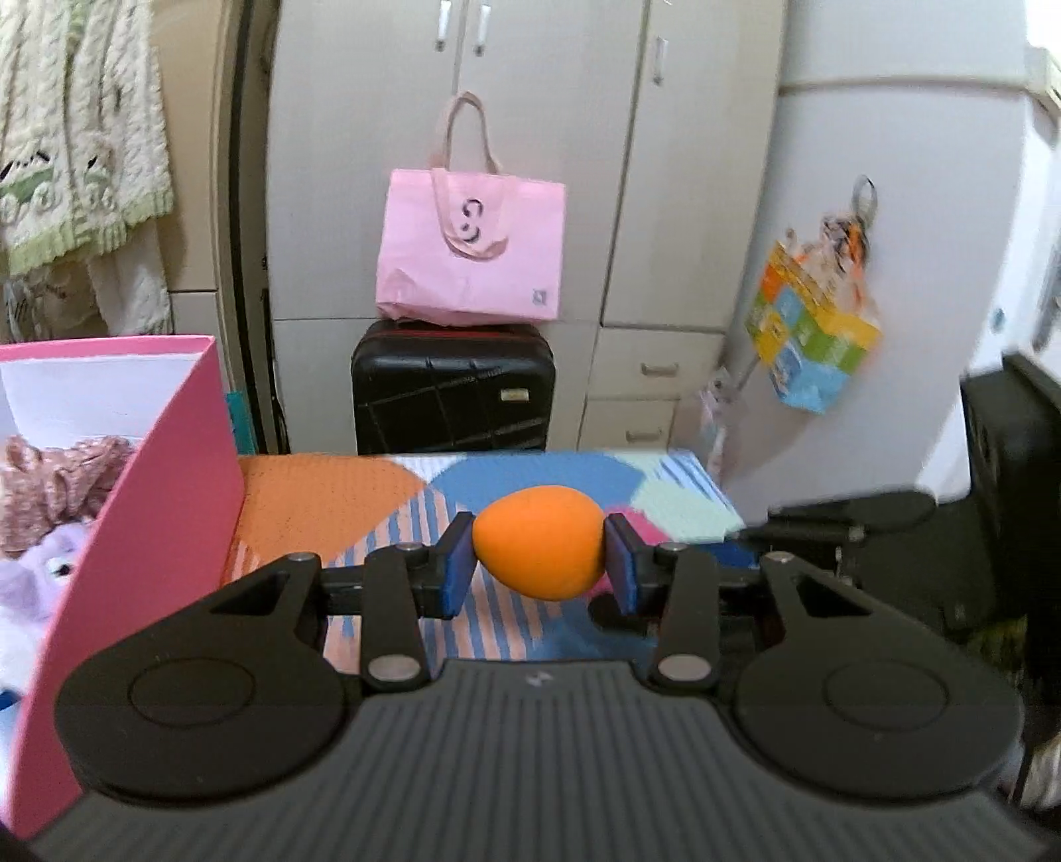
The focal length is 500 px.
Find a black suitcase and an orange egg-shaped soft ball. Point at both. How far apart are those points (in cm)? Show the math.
Black suitcase: pixel (429, 387), depth: about 80.2 cm
Orange egg-shaped soft ball: pixel (539, 540), depth: about 13.2 cm
Difference across the image: about 19.0 cm
Depth difference = 80.2 - 13.2 = 67.0 cm
Total distance = sqrt(difference across the image^2 + depth difference^2) = sqrt(19.0^2 + 67.0^2) = 69.6 cm
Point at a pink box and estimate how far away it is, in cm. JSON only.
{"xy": [156, 552], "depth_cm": 14.7}
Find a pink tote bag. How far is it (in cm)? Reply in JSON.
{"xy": [473, 246], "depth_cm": 80.3}
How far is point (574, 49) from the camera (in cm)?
75.1
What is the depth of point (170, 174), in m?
0.700
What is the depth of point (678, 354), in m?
1.155
